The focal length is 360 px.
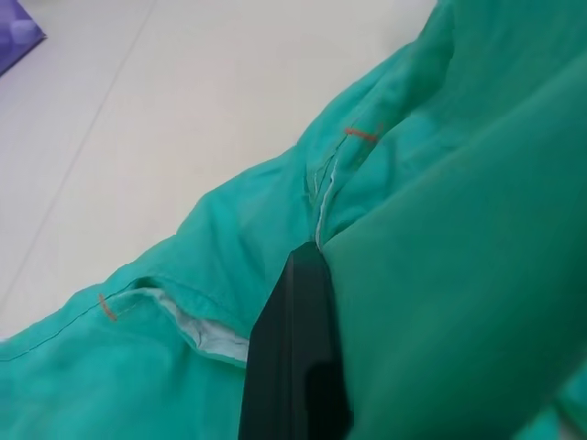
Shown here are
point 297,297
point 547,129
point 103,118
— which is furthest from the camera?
point 103,118

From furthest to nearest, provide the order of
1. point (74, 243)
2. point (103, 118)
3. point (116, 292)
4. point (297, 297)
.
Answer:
point (103, 118)
point (74, 243)
point (116, 292)
point (297, 297)

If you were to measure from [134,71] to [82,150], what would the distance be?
95 mm

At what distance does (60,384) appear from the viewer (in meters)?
0.141

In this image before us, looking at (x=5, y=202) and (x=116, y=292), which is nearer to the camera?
(x=116, y=292)

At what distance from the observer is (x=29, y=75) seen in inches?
14.60

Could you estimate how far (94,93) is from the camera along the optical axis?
0.313 metres

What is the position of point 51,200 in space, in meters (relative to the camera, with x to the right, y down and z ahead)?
(-0.164, -0.015, 0.242)

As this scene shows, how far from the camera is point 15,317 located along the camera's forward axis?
19.0cm

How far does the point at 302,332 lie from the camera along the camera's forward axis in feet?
0.216

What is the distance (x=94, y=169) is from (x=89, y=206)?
0.117 ft

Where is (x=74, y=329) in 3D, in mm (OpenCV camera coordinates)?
(-86, 42, 140)

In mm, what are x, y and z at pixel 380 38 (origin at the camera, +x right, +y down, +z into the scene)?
(60, -127, 248)

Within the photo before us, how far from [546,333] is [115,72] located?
0.366 meters

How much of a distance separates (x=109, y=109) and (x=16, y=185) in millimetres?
89

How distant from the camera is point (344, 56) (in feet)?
0.809

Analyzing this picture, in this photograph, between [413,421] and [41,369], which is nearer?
[413,421]

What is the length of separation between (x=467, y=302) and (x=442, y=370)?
0.017 metres

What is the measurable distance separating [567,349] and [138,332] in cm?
12.7

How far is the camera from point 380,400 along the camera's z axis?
71 millimetres

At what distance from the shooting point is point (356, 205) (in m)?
0.112

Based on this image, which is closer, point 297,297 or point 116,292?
point 297,297

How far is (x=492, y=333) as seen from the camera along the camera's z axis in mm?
76
